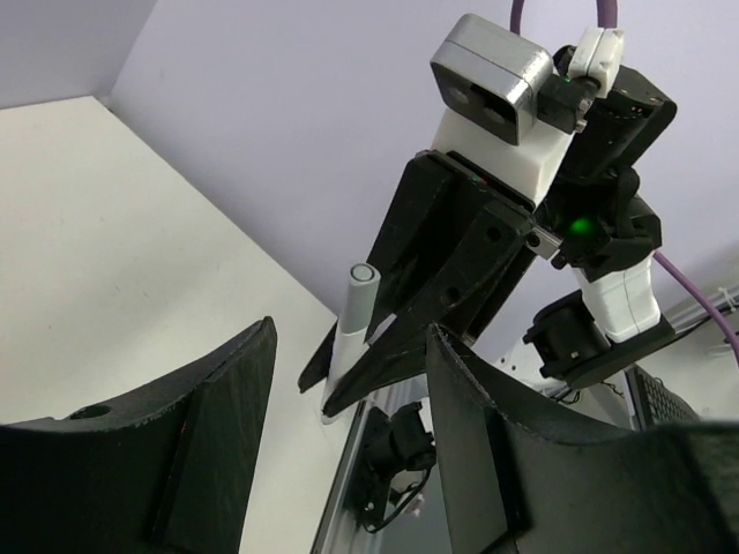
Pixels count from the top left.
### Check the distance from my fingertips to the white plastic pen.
Roughly 0.029 m

